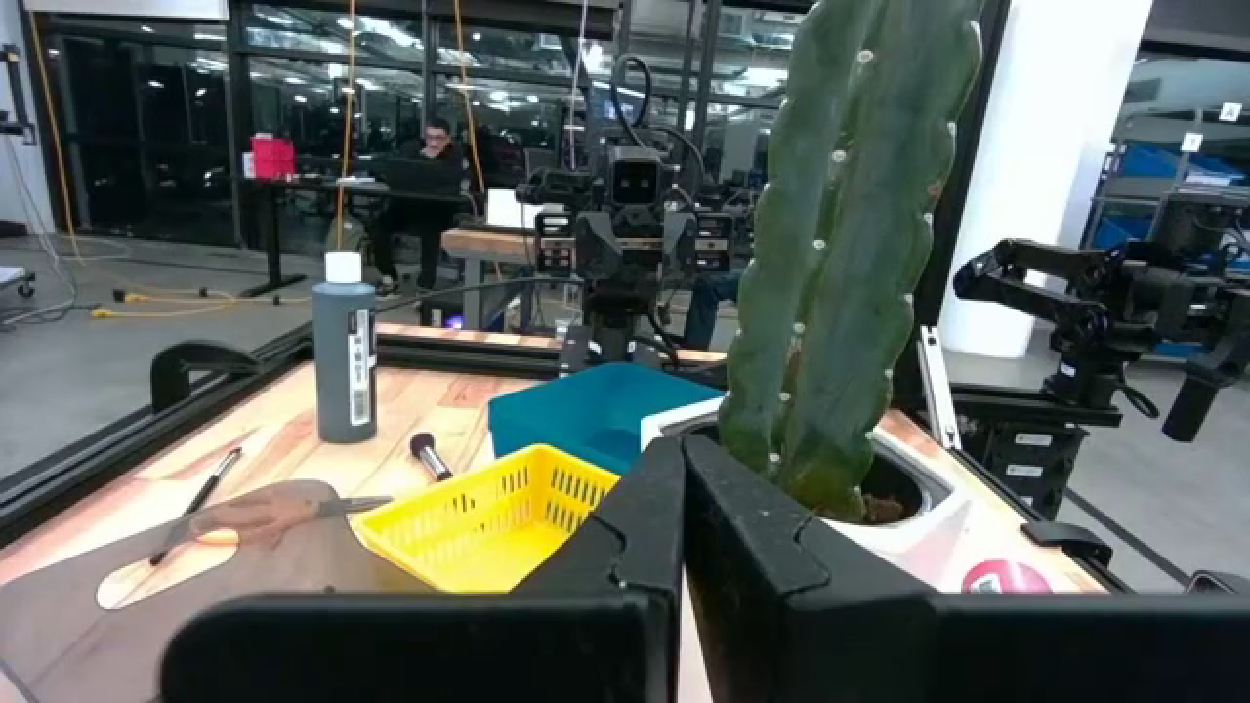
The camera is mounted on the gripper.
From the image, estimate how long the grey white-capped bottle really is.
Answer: 0.164 metres end to end.
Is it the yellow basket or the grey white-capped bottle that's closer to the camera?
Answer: The yellow basket, it seems.
